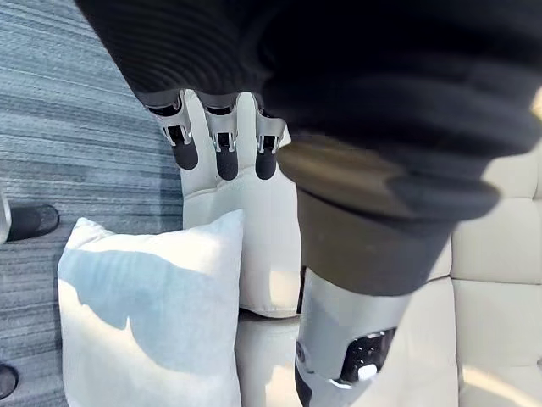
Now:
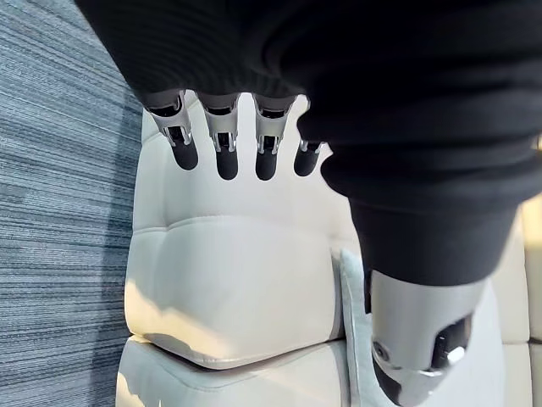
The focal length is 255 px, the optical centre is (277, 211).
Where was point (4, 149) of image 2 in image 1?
[60, 132]
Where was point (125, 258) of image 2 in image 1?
[180, 222]
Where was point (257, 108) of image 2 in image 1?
on the gripper
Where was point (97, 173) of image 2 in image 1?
[144, 145]
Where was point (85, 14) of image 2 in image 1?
on the gripper
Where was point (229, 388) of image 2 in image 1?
[291, 335]
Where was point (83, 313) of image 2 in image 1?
hidden
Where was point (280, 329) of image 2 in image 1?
hidden
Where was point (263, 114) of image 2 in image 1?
on the gripper
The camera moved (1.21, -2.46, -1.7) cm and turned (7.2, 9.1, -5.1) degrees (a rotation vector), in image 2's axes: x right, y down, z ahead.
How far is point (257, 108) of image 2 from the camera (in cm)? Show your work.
Match in image 1: it moves with the camera, so can't triangulate
Depth ≈ 12.5 cm
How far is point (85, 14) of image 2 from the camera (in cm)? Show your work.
Match in image 1: it moves with the camera, so can't triangulate
Depth ≈ 5.7 cm
